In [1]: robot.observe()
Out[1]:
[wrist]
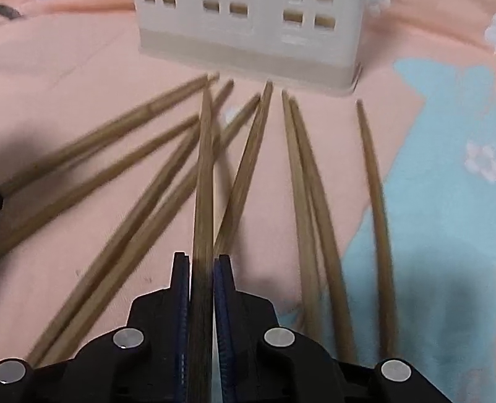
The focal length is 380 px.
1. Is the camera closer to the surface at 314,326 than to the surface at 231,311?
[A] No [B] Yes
A
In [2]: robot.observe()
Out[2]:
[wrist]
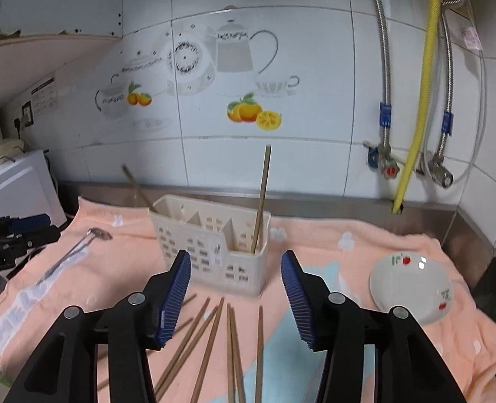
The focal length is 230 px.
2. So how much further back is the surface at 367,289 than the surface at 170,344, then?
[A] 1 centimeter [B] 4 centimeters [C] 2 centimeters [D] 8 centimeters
D
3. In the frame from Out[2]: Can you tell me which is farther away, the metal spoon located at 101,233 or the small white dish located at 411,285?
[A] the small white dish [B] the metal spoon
B
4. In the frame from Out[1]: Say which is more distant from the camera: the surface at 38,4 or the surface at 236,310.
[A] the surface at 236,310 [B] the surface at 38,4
B
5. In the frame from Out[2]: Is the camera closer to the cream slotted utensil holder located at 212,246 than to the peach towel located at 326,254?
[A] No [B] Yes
B
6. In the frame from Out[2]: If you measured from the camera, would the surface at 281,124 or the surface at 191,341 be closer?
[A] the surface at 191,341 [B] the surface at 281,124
A
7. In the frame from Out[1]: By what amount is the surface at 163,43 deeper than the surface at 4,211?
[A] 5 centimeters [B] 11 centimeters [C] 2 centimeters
B
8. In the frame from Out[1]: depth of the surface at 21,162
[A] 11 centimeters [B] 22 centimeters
B
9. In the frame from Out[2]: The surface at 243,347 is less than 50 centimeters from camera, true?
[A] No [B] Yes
B
